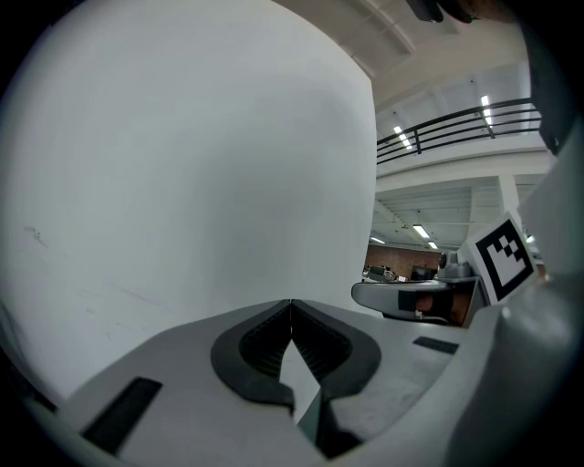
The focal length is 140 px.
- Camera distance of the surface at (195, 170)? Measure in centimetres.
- Approximately 16.8 centimetres
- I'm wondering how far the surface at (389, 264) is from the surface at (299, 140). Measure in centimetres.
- Approximately 673.3 centimetres
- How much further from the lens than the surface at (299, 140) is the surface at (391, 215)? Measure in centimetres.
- Approximately 333.6 centimetres
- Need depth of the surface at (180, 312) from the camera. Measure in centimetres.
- Approximately 16.8 centimetres
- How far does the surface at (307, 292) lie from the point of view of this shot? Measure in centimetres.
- Approximately 27.2 centimetres
